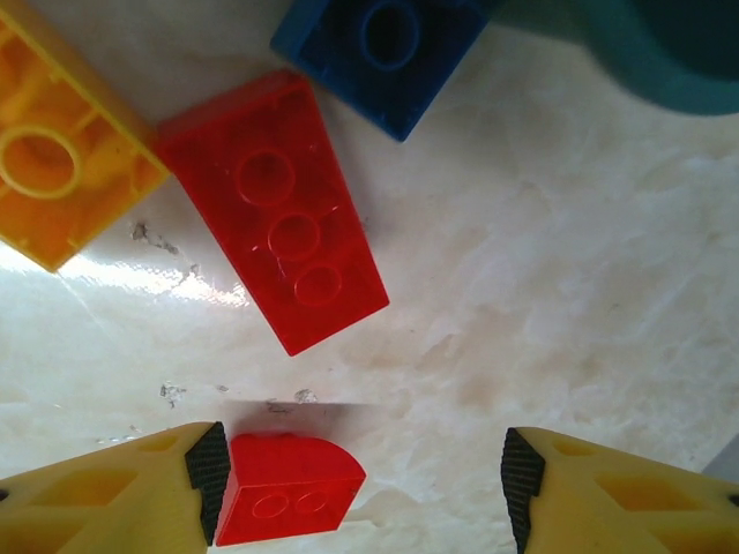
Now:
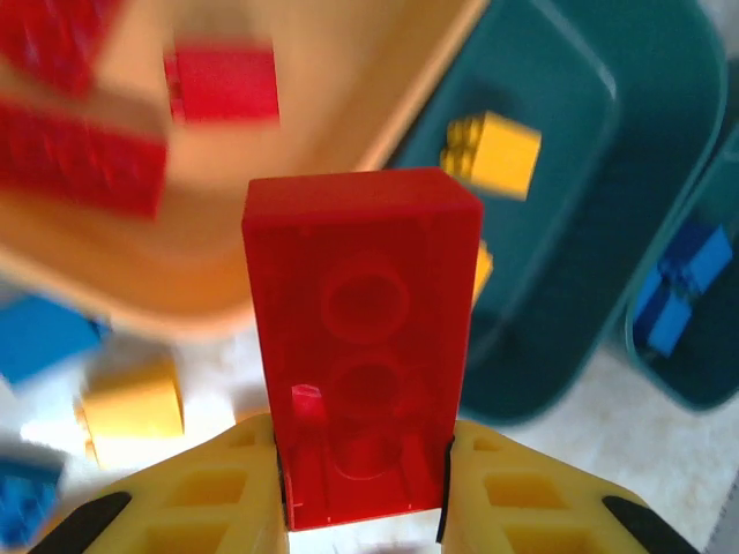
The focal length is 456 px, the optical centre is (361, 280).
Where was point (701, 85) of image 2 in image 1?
out of view
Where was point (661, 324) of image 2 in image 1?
out of view
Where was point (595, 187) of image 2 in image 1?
out of view
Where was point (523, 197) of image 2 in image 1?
out of view
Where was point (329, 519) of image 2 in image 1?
on the gripper
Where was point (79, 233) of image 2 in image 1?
out of view
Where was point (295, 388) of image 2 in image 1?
moved
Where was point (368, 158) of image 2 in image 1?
out of view
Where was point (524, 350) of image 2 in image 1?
out of view
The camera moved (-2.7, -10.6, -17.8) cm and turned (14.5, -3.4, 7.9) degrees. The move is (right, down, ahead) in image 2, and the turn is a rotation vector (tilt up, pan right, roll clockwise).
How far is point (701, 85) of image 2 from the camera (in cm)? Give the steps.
In image 1: out of view, so can't triangulate
Depth by eye ~ 25.2 cm
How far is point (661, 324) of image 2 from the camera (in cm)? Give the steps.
In image 1: out of view, so can't triangulate
Depth by eye ~ 33.0 cm
